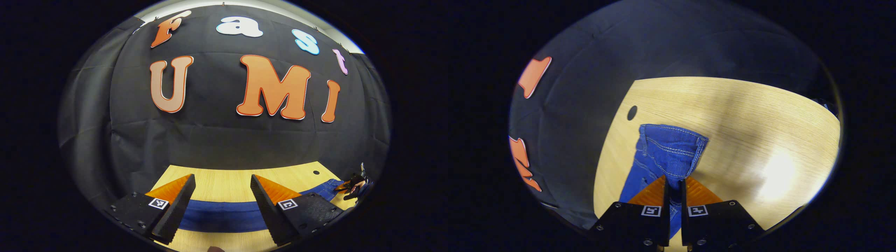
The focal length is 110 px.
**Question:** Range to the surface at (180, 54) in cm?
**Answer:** 37.8 cm

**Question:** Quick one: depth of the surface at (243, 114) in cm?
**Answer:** 50.6 cm

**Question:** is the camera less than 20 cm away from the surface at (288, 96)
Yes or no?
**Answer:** no

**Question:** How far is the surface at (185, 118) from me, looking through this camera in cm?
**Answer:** 52.8 cm

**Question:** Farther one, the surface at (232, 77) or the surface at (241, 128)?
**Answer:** the surface at (241, 128)

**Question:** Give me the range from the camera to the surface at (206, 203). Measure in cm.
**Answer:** 39.8 cm

